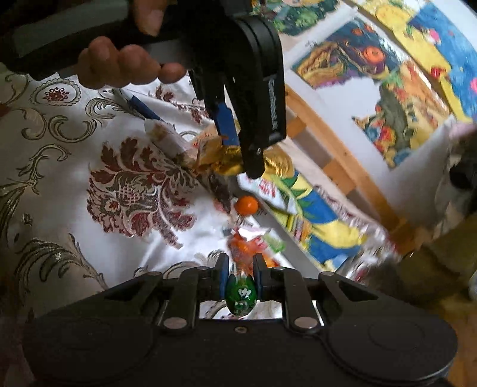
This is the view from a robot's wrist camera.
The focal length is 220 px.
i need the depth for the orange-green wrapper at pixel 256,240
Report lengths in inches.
approximately 11.5 inches

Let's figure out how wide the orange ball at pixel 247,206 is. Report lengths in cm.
approximately 3.5 centimeters

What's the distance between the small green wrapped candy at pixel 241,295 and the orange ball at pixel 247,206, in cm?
approximately 23.1 centimeters

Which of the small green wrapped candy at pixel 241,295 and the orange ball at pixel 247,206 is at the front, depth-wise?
the small green wrapped candy

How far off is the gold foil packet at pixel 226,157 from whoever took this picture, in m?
approximately 0.197 meters

